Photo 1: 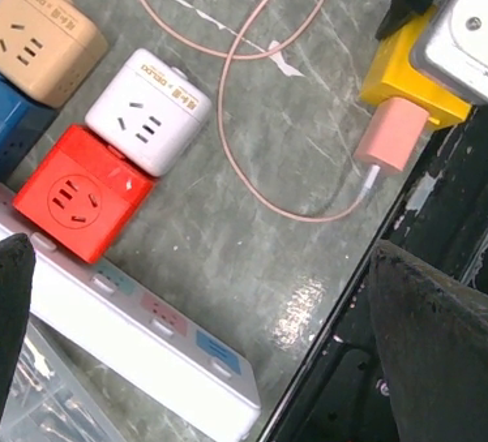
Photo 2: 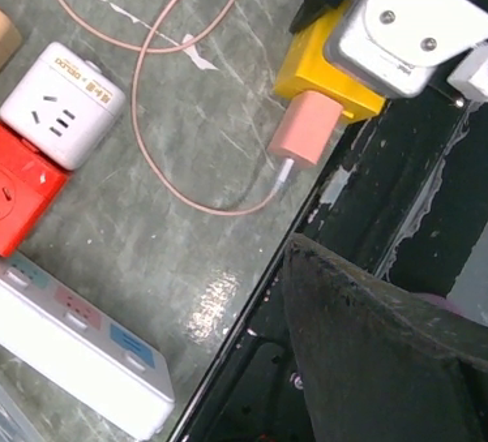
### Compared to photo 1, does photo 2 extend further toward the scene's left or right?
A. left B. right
B.

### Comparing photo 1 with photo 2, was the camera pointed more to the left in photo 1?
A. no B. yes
B.

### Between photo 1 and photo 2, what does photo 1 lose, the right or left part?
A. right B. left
A.

